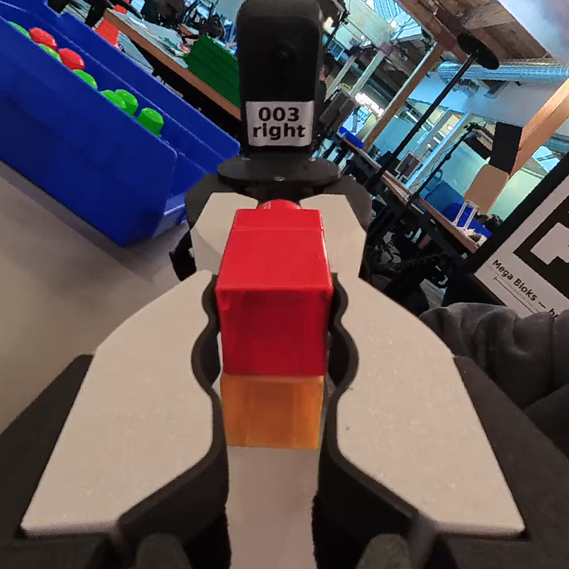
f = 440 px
> Given the point at (x=406, y=227) and the point at (x=322, y=466), return the one farther from the camera.
The point at (x=406, y=227)
> which of the point at (x=291, y=491) and the point at (x=177, y=68) does the camera see from farther away
The point at (x=177, y=68)
> Say the depth of the point at (x=564, y=535).
0.059 m
